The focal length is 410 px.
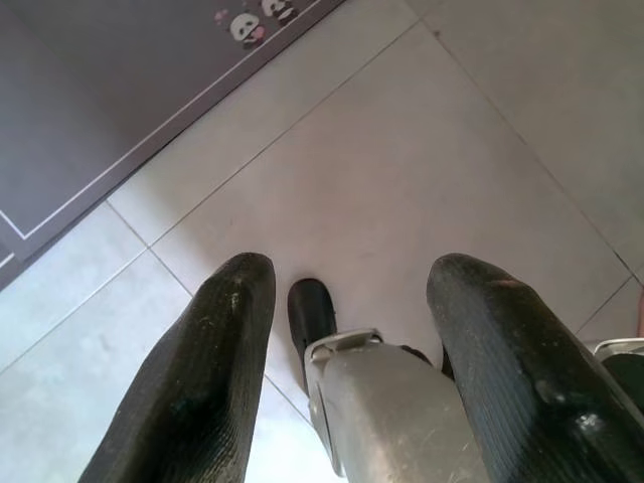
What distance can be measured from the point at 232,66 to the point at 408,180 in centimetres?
32.5

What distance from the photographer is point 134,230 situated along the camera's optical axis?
619 mm

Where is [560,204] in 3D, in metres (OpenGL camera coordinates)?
(0.408, 0.055, -0.693)

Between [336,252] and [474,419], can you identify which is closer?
[474,419]

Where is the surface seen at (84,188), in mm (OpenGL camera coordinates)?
(-358, 72, -609)

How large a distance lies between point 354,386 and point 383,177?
487 millimetres

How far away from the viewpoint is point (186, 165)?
62.4 cm

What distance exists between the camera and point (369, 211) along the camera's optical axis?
646 millimetres

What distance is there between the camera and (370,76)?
655 mm

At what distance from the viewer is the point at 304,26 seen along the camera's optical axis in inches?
25.33

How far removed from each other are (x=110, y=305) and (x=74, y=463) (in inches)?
9.36

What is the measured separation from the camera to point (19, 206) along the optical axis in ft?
1.961

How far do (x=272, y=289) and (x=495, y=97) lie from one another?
2.336 ft

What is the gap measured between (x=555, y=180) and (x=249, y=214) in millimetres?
525

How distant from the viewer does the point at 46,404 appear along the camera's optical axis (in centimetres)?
60.0

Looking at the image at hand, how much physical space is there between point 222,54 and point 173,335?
64.9cm

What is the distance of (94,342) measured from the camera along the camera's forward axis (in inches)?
24.02

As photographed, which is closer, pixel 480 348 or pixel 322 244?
pixel 480 348

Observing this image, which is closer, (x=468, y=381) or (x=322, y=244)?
(x=468, y=381)

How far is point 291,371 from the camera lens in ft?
2.066

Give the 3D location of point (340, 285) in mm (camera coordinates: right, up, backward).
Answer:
(27, -75, -639)
